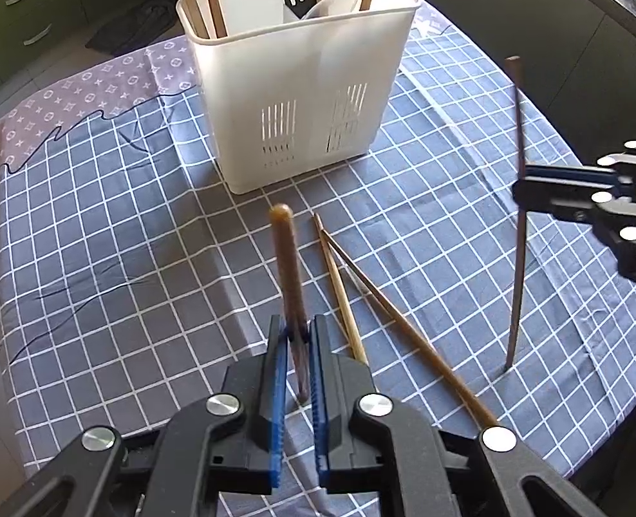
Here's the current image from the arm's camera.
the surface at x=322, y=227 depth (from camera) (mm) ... 312
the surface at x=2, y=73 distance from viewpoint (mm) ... 1133
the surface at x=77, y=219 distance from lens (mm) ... 298
